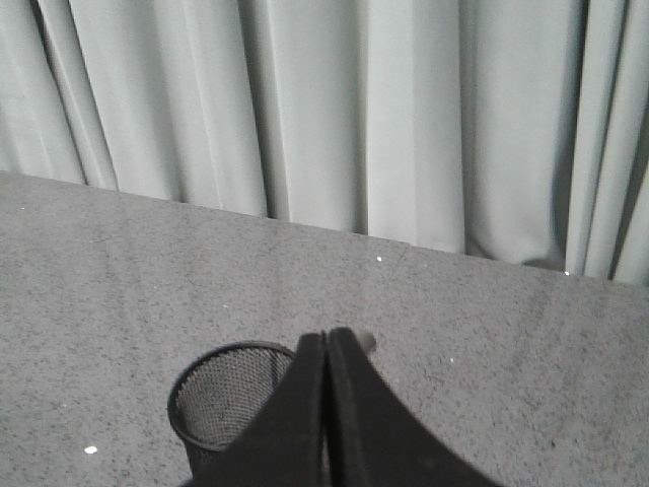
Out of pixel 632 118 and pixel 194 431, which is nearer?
pixel 194 431

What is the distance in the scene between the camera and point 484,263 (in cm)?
59.6

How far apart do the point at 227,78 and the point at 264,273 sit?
254 millimetres

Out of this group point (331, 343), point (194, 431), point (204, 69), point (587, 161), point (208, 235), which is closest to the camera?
point (331, 343)

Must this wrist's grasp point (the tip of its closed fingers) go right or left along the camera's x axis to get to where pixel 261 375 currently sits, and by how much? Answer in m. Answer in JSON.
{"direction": "left", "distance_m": 0.049}

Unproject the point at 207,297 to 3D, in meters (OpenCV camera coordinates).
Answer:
(-0.135, 0.072, 0.553)

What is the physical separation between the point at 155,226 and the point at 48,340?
0.768 feet

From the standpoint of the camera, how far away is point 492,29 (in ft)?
1.754

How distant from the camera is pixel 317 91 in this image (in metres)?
0.611

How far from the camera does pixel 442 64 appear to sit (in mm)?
540

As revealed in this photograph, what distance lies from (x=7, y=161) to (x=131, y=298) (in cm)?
56.0

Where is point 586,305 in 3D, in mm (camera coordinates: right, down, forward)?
(270, 76, 523)

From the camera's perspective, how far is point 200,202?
78.7 centimetres

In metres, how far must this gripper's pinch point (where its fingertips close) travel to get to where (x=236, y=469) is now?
0.054

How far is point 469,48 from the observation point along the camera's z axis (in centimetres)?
55.1

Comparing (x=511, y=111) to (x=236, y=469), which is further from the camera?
(x=511, y=111)

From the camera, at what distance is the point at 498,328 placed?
1.635 feet

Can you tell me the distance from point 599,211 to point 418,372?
0.963ft

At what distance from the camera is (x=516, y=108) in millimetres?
562

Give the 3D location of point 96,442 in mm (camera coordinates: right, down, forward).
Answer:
(-182, 165, 394)

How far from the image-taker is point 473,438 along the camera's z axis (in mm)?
388

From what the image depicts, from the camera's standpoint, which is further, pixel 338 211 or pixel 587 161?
pixel 338 211

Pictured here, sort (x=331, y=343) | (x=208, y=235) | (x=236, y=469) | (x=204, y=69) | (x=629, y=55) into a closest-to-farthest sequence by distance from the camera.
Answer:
(x=236, y=469), (x=331, y=343), (x=629, y=55), (x=204, y=69), (x=208, y=235)

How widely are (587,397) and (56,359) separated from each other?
47.8cm

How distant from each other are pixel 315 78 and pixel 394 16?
120 mm

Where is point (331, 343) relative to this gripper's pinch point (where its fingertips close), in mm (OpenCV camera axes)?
(0, -9, -13)

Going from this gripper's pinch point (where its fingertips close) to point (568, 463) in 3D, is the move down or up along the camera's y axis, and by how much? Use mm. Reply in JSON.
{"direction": "down", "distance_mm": 137}
